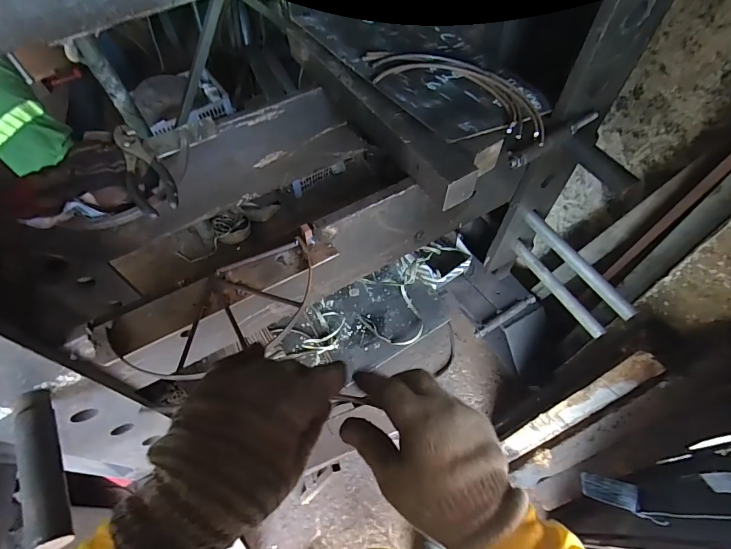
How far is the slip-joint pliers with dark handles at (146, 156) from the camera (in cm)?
55.0
